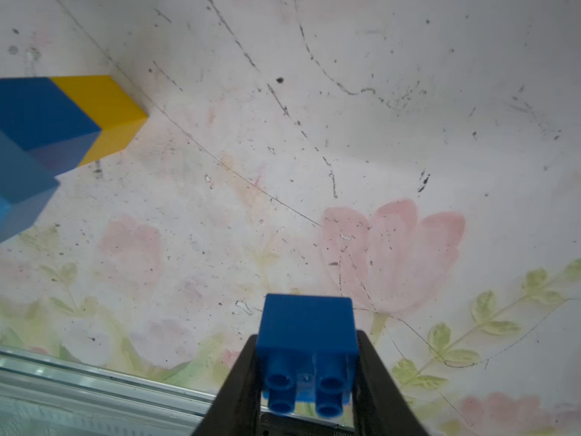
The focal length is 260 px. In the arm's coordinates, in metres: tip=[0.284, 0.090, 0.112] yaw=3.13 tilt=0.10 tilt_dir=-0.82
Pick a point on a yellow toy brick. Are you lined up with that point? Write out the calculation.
Yellow toy brick: pixel (100, 97)
Where the gripper would land: (314, 219)
Offset right in the image ≈ -0.122 m
Offset up in the image ≈ 0.078 m
Image right, in the arm's axes = (cos(yaw), sin(yaw)) = (cos(3.13), sin(3.13)) = (-1.000, 0.012)
Image up, in the arm's axes = (-sin(yaw), cos(yaw)) = (-0.012, -1.000)
Move = offset right × image right + offset up × image up = -0.122 × (-1.000, 0.012) + 0.078 × (-0.012, -1.000) = (0.121, -0.079) m
New position = tip + move = (0.284, 0.090) + (0.121, -0.079) = (0.405, 0.011) m
Length of the move = √(0.121² + (-0.079)²) = 0.145 m
Lined up (within 0.02 m)? 0.145 ≥ 0.02, so no
